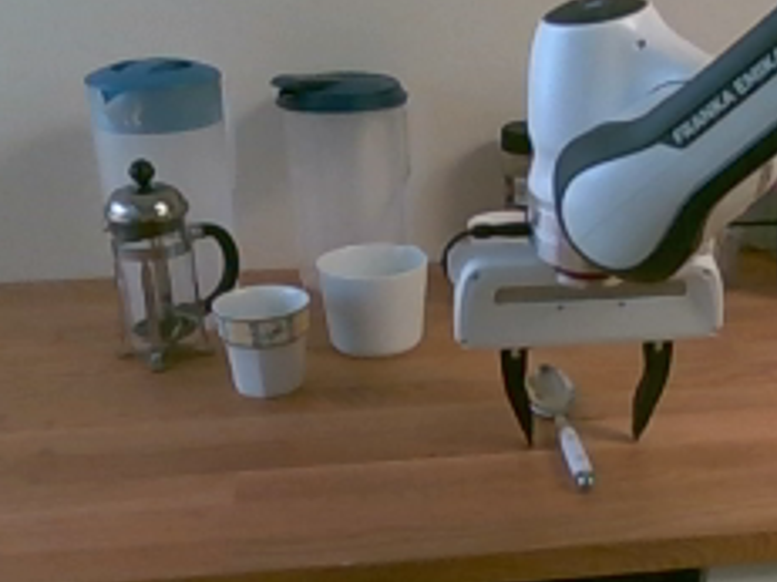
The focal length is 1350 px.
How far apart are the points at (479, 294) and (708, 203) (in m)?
0.255
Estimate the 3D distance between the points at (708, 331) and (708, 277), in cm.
5.1
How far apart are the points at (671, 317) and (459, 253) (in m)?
0.164
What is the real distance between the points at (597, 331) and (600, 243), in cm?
20.7
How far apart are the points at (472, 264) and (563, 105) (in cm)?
14.3
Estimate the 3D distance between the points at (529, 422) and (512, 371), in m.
0.050
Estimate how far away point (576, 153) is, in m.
0.795
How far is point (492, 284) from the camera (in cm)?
97.0
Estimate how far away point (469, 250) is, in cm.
96.8
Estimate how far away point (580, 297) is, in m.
0.984
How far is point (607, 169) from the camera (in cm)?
77.8
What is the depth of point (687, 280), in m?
0.979
